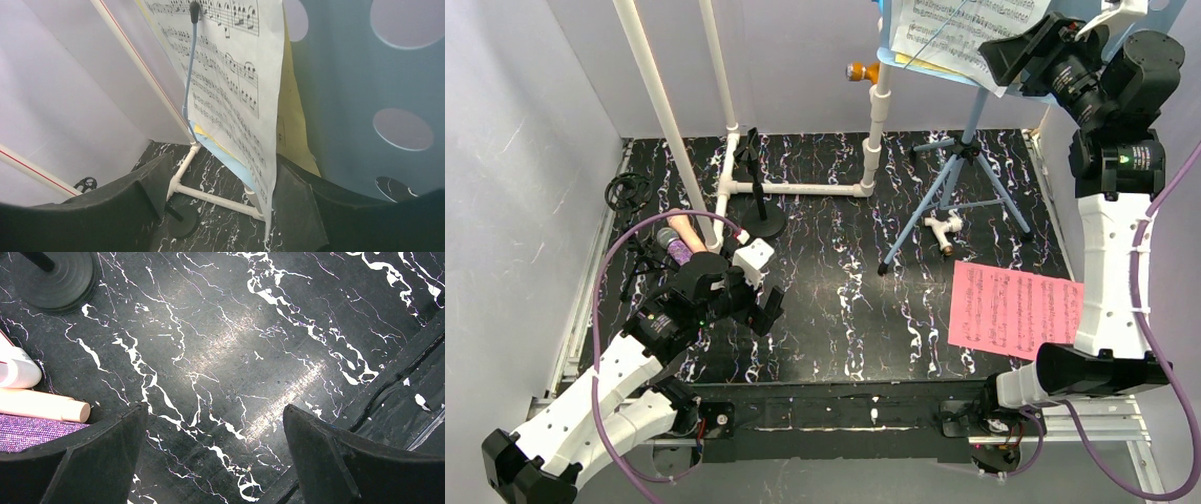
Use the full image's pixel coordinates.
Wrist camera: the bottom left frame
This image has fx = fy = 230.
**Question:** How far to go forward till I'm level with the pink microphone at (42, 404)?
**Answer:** 65 millimeters

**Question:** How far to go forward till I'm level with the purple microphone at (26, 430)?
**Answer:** 31 millimeters

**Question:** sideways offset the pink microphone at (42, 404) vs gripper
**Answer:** Left by 205 millimeters

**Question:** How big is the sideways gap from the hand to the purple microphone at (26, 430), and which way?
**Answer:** Left by 206 millimeters

